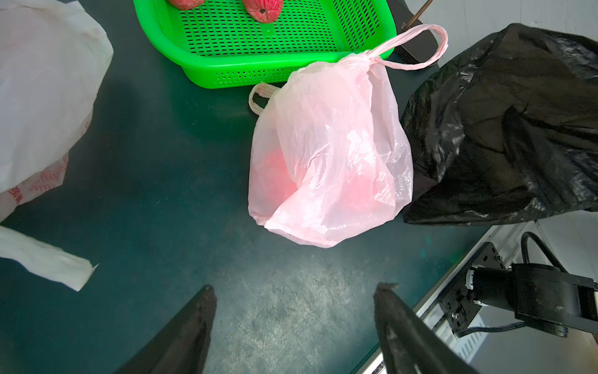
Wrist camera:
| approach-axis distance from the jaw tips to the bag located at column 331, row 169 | 13.5 cm |
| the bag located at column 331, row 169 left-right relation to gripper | Right |
